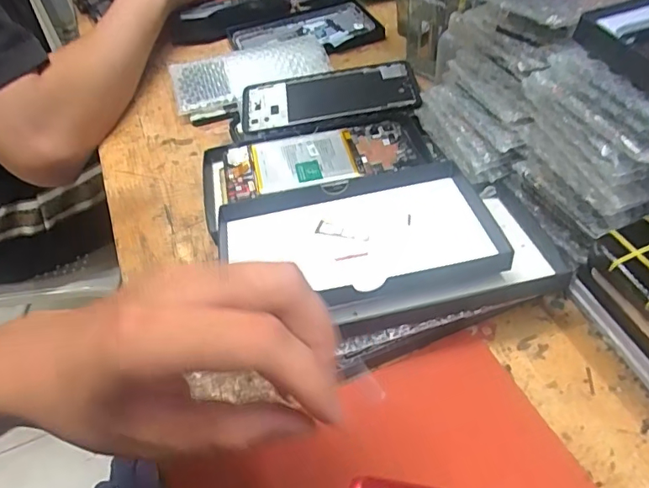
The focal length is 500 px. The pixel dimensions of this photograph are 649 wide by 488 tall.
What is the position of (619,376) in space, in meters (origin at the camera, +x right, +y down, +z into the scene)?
(0.177, 0.079, 0.302)

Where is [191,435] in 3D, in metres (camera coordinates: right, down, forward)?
(-0.052, 0.075, 0.196)

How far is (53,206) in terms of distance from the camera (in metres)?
0.666

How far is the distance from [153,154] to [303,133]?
154mm

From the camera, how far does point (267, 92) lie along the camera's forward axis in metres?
0.478

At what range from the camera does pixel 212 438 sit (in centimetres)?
19.6

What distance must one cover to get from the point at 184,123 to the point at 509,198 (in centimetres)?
32.3

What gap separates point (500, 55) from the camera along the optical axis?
33.9 cm

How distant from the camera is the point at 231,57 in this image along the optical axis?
0.556 metres

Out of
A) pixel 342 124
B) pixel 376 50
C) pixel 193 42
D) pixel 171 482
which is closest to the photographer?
pixel 171 482

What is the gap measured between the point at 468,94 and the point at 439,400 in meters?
0.219

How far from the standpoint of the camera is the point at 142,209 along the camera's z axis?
0.432 meters

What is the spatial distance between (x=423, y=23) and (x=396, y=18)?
9.4cm

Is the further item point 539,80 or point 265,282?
point 539,80

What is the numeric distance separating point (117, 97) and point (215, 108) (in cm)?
14.6

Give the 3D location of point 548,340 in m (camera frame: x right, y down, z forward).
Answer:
(0.144, 0.062, 0.323)

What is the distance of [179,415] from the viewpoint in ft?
0.646

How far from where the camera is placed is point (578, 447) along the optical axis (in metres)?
0.279

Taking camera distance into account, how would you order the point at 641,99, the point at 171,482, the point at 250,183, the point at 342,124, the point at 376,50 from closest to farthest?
the point at 641,99
the point at 171,482
the point at 250,183
the point at 342,124
the point at 376,50

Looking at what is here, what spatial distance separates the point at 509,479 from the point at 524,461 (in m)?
0.013

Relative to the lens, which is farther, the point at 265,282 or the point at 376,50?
the point at 376,50

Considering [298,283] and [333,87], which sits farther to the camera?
[333,87]

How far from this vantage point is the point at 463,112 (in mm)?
372
